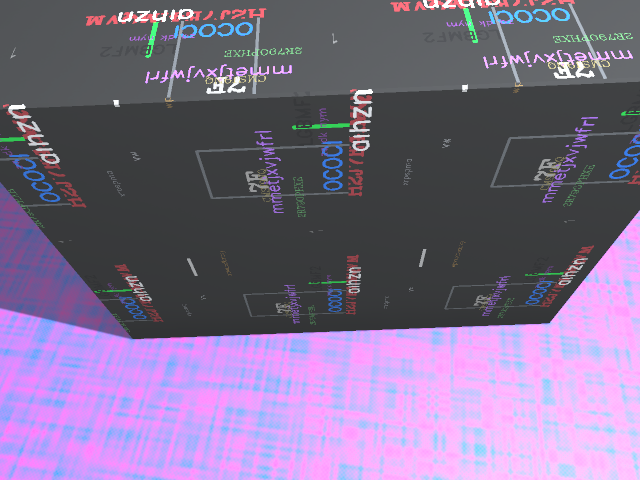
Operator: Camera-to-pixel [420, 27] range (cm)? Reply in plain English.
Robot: It's about 15.4 cm away.
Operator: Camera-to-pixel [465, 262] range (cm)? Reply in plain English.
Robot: It's about 21.7 cm away.
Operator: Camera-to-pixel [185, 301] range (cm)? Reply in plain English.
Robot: It's about 24.0 cm away.
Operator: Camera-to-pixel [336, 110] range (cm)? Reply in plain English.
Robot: It's about 14.6 cm away.
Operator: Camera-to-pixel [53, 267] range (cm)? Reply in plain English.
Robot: It's about 30.0 cm away.
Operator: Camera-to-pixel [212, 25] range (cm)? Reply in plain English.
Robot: It's about 15.8 cm away.
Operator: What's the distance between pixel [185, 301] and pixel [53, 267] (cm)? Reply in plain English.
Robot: 10.9 cm or so.
